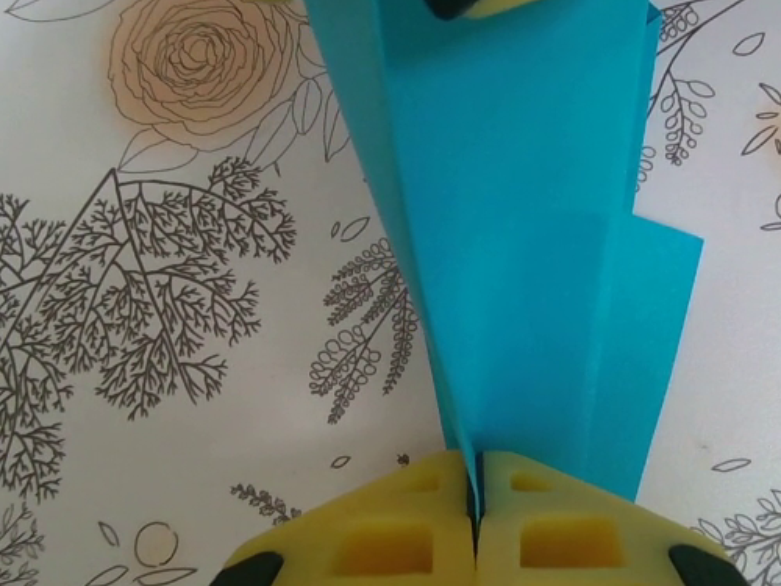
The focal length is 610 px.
**In the wrist camera image, what side-to-side and up-down translation aligns the tool tip with the paper located at (x=506, y=227) in centimetres? No need to be exact. Answer in JSON. Count left and down as positive.**
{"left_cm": 0, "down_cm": -4}

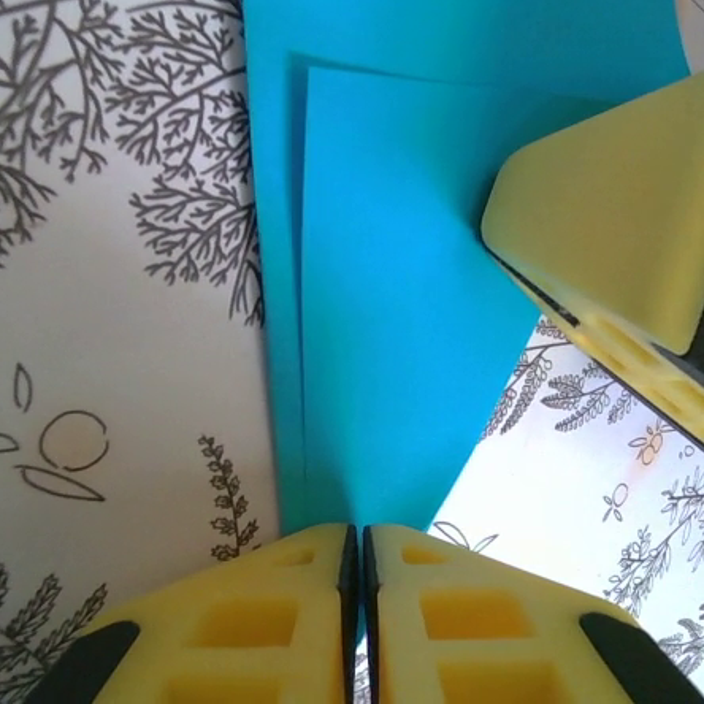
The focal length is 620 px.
**In the wrist camera image, what side-to-side and up-down translation aligns the tool tip with the paper located at (x=422, y=260) in centimetres? No need to be exact. Answer in JSON. Positive means left and down.**
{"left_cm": -1, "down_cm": -4}

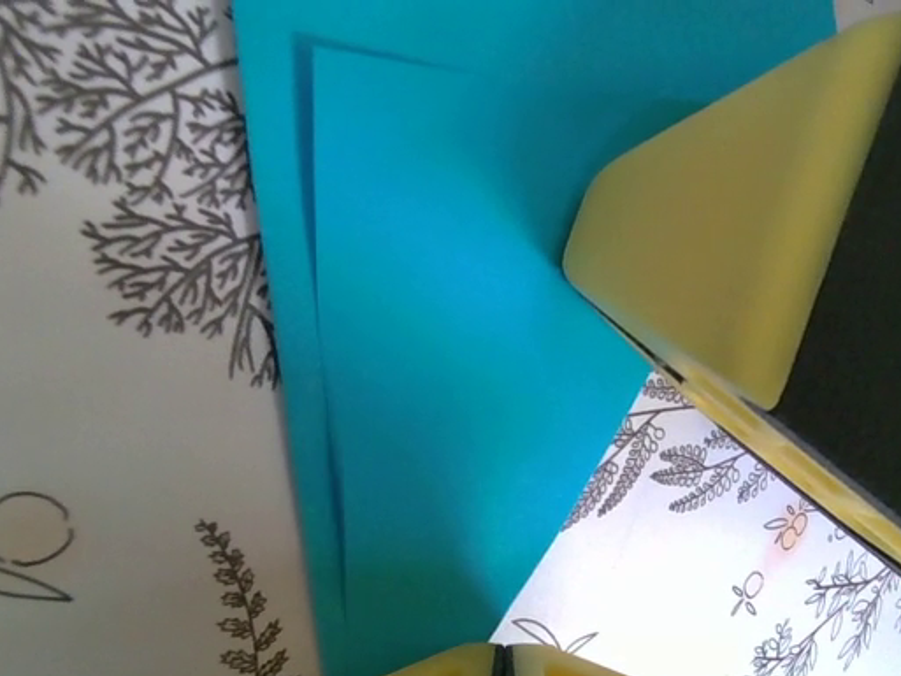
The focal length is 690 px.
**In the wrist camera image, what side-to-side and up-down translation aligns the tool tip with the paper located at (x=432, y=352) in centimetres? No need to be exact. Answer in JSON. Positive means left and down.**
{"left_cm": 1, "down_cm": -4}

